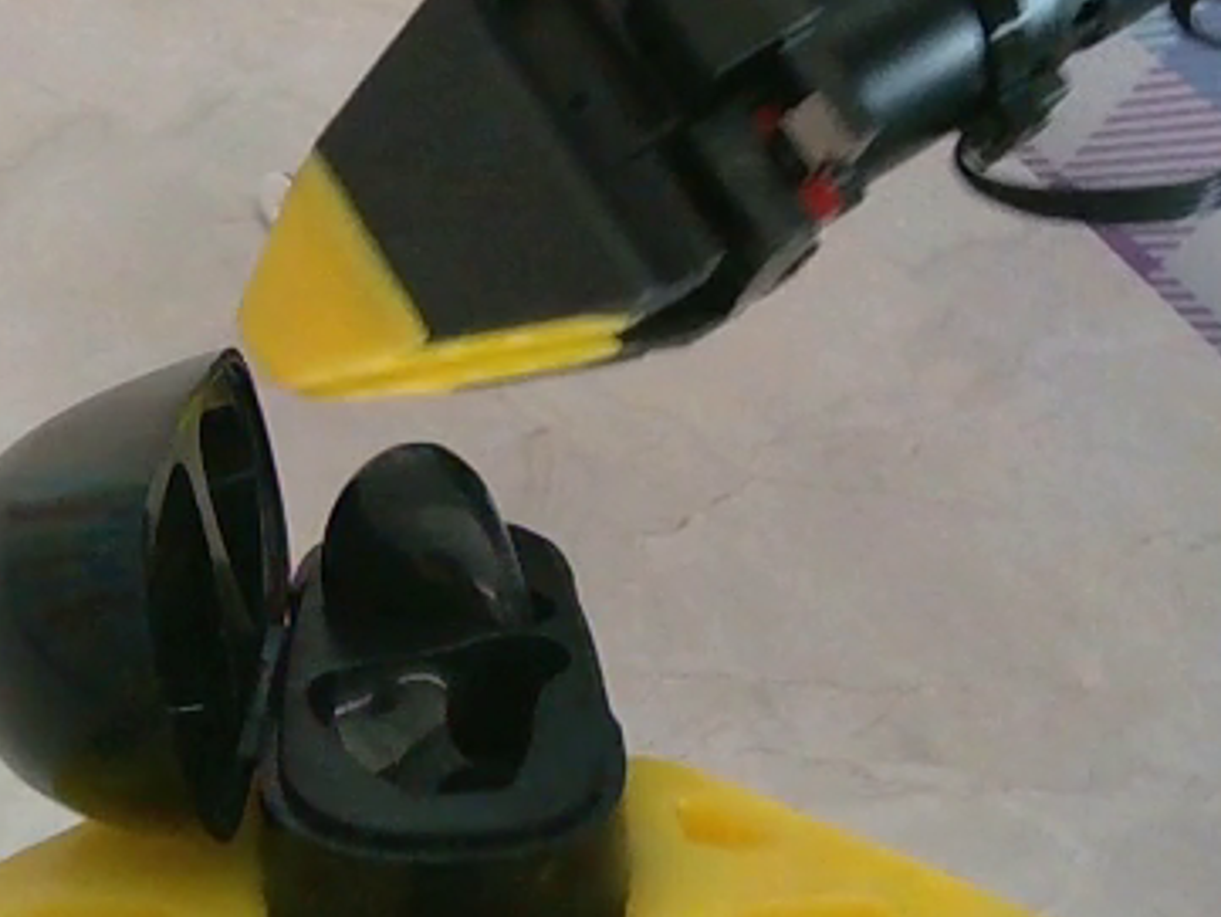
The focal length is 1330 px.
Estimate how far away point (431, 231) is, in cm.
20.2
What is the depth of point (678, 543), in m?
0.42
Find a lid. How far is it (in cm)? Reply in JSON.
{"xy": [116, 553], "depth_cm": 6.8}
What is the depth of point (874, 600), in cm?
44.1
